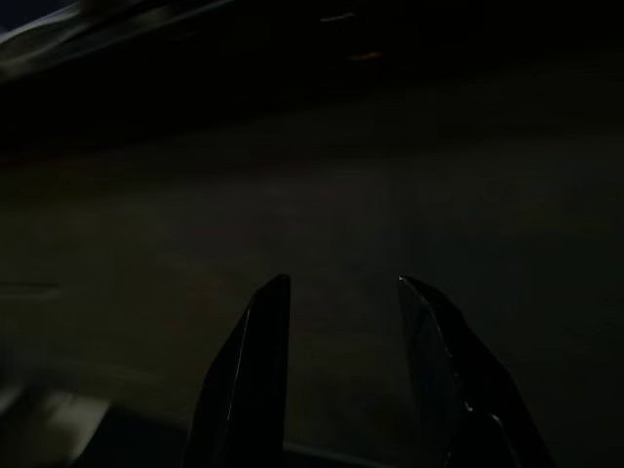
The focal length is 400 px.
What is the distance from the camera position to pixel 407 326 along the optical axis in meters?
0.100

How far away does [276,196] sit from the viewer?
0.300 metres

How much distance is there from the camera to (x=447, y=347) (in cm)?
7.8

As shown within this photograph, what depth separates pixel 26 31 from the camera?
9.15 inches

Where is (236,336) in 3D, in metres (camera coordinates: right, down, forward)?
(-0.016, 0.022, 0.082)

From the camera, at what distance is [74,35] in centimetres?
22.3

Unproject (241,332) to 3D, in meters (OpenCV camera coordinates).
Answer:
(-0.015, 0.021, 0.082)

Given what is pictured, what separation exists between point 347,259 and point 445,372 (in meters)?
0.248

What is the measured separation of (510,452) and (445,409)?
0.012 meters

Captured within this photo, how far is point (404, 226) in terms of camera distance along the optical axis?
27.6 centimetres

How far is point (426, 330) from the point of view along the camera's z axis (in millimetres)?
88

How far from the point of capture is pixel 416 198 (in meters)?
0.254

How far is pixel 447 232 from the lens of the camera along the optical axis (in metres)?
0.264

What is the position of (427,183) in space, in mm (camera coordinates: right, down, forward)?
(70, -28, 242)
